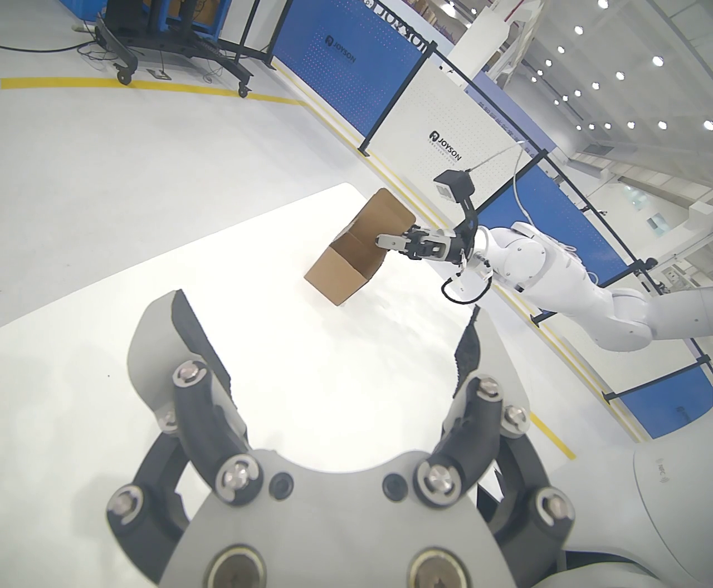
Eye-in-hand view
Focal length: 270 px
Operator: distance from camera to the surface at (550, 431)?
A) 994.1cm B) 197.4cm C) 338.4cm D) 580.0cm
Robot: B) 197.4cm
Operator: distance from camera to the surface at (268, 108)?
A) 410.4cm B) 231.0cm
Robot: B) 231.0cm
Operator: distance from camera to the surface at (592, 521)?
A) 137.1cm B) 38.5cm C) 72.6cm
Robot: B) 38.5cm
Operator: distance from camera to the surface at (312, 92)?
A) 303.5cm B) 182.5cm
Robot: A) 303.5cm
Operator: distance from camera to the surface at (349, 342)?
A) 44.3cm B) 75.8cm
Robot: A) 44.3cm
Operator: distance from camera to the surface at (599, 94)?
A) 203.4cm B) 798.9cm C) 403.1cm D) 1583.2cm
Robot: C) 403.1cm
